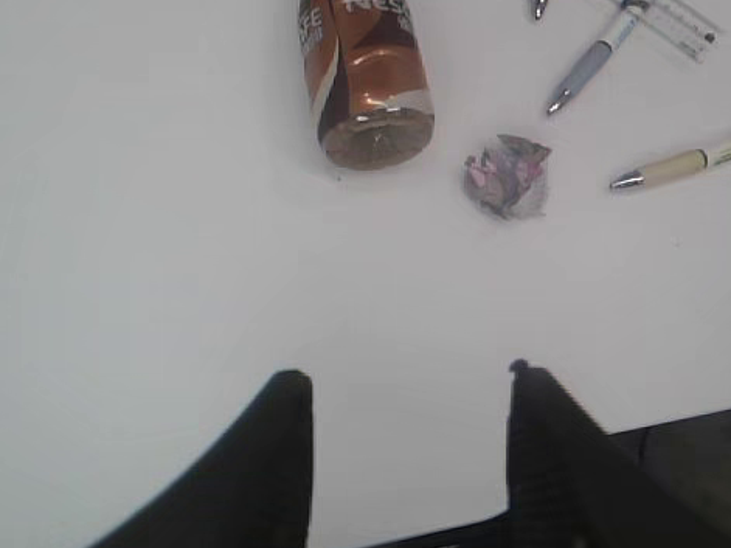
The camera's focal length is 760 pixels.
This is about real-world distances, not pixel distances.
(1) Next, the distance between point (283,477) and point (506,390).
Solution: 27.9 cm
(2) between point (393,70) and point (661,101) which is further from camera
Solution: point (661,101)
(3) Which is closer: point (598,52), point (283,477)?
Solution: point (283,477)
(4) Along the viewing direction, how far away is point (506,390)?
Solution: 36.4 cm
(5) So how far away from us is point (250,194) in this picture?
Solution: 38.0 cm
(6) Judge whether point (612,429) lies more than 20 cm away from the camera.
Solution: yes
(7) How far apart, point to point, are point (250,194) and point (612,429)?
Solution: 20.8 cm
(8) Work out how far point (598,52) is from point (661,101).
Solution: 4.6 cm
